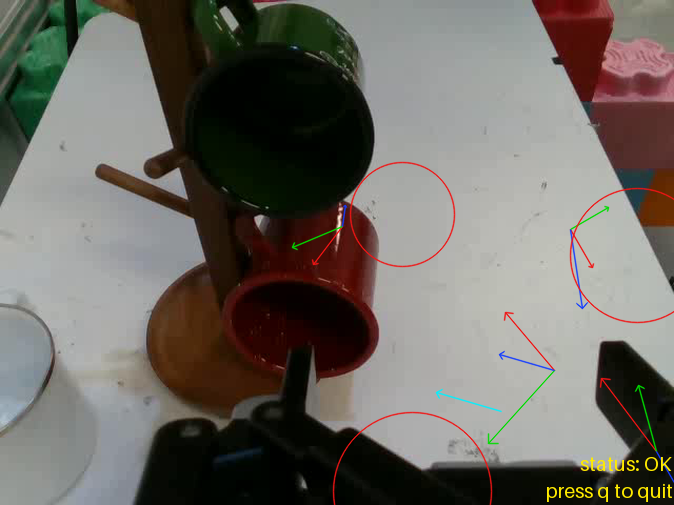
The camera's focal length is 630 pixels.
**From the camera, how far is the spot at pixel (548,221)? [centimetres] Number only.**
57.3

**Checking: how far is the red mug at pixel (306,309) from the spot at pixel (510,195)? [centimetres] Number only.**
24.7

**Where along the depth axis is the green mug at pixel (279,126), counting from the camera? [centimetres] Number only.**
37.7

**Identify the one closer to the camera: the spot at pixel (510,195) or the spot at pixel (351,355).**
spot at pixel (351,355)

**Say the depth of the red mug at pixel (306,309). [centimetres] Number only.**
46.5

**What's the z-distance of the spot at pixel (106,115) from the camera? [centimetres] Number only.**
71.1

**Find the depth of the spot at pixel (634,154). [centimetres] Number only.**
117.9

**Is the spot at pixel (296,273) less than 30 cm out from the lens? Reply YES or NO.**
NO.

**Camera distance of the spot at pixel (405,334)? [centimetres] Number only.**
49.7

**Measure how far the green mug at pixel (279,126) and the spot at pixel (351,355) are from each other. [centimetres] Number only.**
15.5

